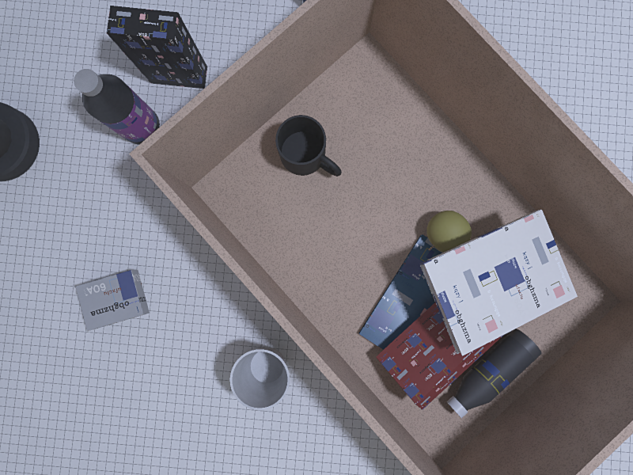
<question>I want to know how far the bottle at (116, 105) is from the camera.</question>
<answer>The depth is 63.2 centimetres.</answer>
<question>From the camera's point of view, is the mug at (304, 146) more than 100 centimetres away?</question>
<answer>No.</answer>
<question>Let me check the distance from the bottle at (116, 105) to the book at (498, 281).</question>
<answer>Just about 55.5 centimetres.</answer>
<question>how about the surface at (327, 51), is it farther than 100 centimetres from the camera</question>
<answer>No.</answer>
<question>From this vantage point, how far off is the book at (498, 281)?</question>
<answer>Approximately 63.3 centimetres.</answer>
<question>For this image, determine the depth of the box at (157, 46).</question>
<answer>About 63.2 centimetres.</answer>
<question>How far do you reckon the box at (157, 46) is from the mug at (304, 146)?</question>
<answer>About 25.3 centimetres apart.</answer>
